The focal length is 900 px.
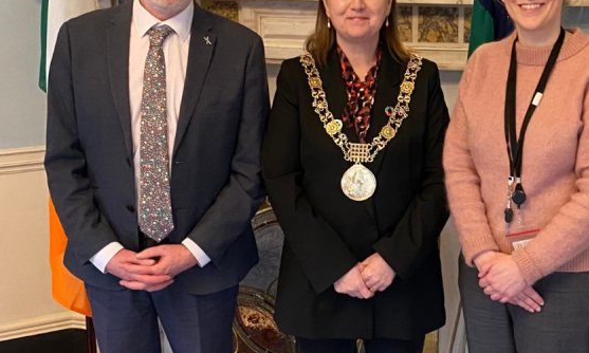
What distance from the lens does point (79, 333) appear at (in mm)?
3784

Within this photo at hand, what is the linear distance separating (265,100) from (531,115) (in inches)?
26.8

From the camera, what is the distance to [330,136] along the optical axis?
2162 mm

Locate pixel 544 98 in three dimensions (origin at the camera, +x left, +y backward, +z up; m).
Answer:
(-0.56, -1.99, 0.17)

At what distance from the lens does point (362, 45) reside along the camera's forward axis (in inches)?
86.2

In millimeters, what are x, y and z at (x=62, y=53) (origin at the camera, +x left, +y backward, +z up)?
(569, -2265, 302)

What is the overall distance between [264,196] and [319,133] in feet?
0.80

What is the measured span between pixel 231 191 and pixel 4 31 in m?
1.63

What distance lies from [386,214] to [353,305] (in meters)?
0.24

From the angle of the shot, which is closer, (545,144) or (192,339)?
(545,144)

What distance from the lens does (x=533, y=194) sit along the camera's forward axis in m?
2.01

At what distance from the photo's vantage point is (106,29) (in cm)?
226

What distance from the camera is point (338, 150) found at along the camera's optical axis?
84.9 inches

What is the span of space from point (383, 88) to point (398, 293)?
500mm

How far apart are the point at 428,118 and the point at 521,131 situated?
0.93 ft

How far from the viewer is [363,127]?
216cm

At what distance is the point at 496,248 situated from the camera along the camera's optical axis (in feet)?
6.72

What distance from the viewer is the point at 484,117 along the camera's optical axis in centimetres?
206

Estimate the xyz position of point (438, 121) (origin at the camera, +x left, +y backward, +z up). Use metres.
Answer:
(-0.36, -2.22, 0.14)
